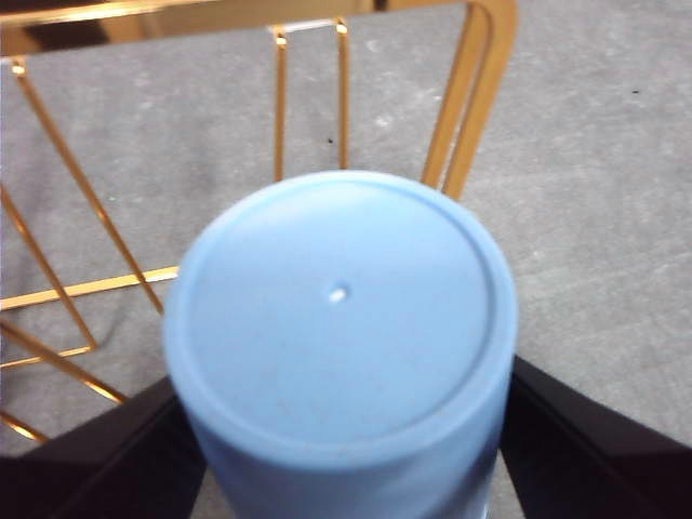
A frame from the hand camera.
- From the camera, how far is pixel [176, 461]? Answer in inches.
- 4.0 inches or so.
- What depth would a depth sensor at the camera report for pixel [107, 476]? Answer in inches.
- Approximately 3.1 inches.
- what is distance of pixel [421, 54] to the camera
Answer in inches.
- Around 14.3 inches.
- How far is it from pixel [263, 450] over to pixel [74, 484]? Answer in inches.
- It's about 1.1 inches.
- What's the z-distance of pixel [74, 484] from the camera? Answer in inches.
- Around 2.8 inches.
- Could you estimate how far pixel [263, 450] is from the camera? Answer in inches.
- Its depth is about 2.6 inches.
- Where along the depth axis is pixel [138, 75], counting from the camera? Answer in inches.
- It's about 13.2 inches away.
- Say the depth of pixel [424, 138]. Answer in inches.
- Depth: 12.4 inches.
